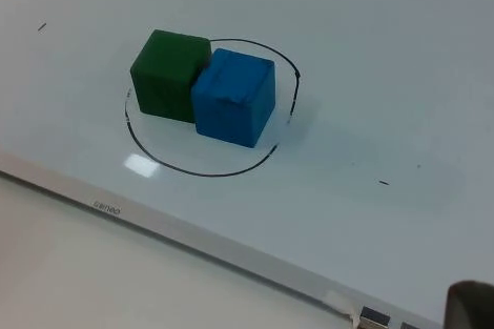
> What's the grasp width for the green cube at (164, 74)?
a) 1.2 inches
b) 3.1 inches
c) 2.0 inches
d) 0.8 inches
c
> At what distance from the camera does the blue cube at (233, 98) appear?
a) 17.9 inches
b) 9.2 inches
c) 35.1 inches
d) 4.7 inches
a
